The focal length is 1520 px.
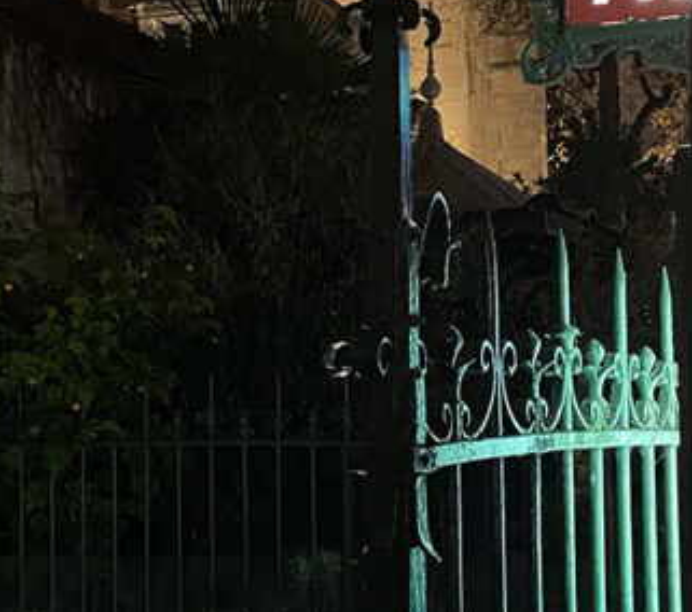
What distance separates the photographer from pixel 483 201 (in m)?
13.5

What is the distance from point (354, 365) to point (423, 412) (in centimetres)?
11

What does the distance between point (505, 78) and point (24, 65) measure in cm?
1654

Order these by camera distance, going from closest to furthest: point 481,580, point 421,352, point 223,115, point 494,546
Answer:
point 421,352 < point 494,546 < point 481,580 < point 223,115

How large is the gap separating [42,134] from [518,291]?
4.46 metres

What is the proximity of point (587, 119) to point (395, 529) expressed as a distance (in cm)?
1627

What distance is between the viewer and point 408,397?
1.85 metres

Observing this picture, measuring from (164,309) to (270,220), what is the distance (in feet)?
8.10

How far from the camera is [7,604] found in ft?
26.7

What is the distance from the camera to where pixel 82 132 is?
46.4 feet

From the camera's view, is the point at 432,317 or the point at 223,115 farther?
the point at 223,115

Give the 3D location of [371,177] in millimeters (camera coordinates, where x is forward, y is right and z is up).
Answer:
(1879, 32, 158)

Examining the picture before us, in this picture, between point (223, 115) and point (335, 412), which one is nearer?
point (335, 412)

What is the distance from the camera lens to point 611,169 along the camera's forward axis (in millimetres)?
16186

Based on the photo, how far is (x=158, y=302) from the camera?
9342mm

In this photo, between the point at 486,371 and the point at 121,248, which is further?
the point at 121,248

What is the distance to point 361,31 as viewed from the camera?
6.93 feet

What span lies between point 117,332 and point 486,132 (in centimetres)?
2015

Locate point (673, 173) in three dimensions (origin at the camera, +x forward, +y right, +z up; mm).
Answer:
(1960, 423, 171)

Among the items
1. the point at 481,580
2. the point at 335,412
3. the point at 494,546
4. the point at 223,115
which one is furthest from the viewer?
the point at 223,115

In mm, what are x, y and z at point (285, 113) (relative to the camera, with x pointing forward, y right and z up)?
(12797, -505, 1617)

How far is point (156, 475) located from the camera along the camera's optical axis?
8.83 m

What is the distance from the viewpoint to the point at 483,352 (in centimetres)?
209
